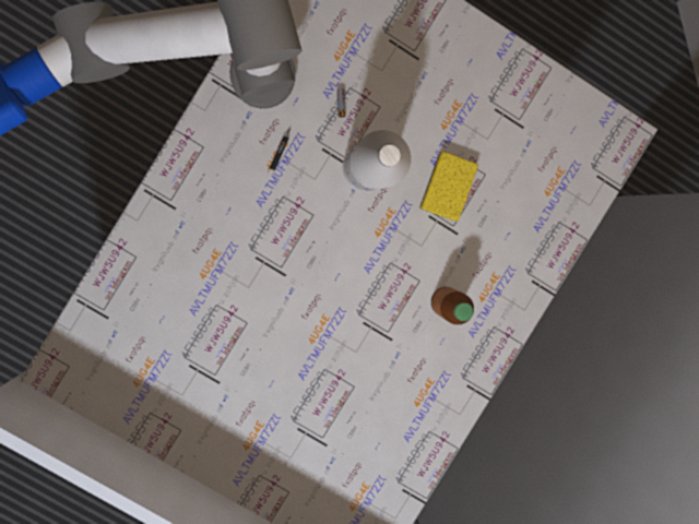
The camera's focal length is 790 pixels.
Q1. I need to know: is pixel [115, 18] nearer the camera than the marker near [279, 153] is? Return JSON.
A1. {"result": true}

Q2. Compute the depth of the bottle near [377, 162] in camera coordinates. Measure in feet. Return JSON.
A2. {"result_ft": 3.8}

Q3. What is the depth value of pixel [60, 40] (feet)? Return JSON.
A3. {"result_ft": 3.8}

Q4. what's the real distance the marker near [279, 153] to the sponge near [449, 186]
Measure in feet. Return JSON.
A4. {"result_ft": 1.0}

Q5. what depth is the sponge near [449, 186] at
Measure in feet. Return JSON.
A5. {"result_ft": 4.7}

Q6. From where this photo was taken, how far away is pixel [43, 310] (feet)? Return JSON.
A6. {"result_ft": 7.6}

Q7. What distance is there between pixel [115, 18] and the bottle near [377, 162] (feet)? Return JSON.
A7. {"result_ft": 1.4}

